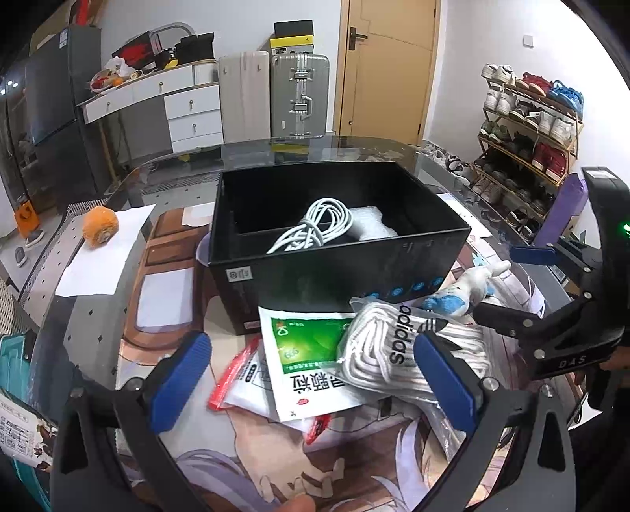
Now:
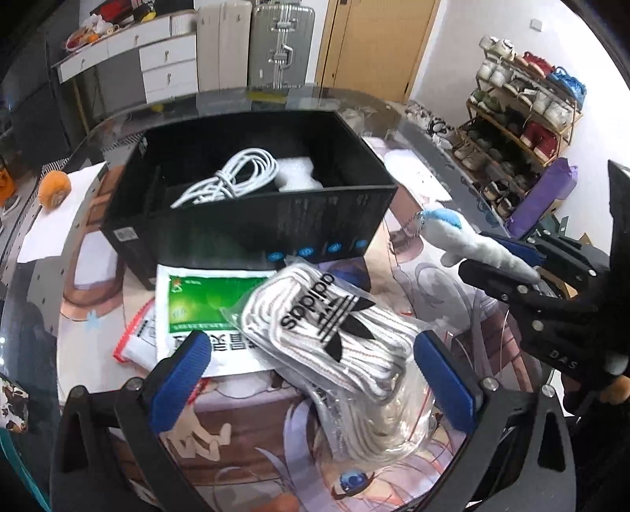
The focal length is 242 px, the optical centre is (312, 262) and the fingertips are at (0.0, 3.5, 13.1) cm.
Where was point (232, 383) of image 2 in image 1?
[343, 418]
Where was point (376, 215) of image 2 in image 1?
[452, 255]
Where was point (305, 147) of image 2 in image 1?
[370, 197]
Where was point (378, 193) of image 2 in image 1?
[456, 236]
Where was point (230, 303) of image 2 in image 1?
[336, 343]
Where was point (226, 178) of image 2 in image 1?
[314, 225]
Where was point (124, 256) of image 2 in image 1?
[226, 297]
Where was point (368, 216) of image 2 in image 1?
[445, 257]
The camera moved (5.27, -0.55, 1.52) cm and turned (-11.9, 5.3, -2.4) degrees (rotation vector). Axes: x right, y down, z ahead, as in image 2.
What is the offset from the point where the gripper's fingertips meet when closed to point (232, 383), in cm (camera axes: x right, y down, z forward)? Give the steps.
Match in image 1: (343, 418)
Lens distortion: too large to triangulate
Estimated depth ≈ 13.1 cm
Right of the camera ≈ -5.0 cm
Down from the camera ≈ 7.5 cm
From the fingertips = (right, down, depth) - fingertips = (-5.0, 7.5, 13.1) - (0.0, 3.5, 13.1) = (-5.0, 4.0, 0.0) cm
Is that point where the fingertips would close? no
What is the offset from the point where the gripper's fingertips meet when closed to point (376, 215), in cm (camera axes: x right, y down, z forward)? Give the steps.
Match in image 1: (452, 255)
Lens distortion: too large to triangulate
Estimated depth ≈ 15.6 cm
Right of the camera = (x - centre x) · depth / focal length = (376 - 312) · 15.6 / 242 = 4.1 cm
Down from the camera = (y - centre y) · depth / focal length = (215 - 262) · 15.6 / 242 = -3.0 cm
From the fingertips = (right, down, depth) - fingertips = (4.1, -3.0, 15.6) - (0.0, 3.5, 13.1) = (4.1, -6.5, 2.5) cm
Is that point where the fingertips would close? no
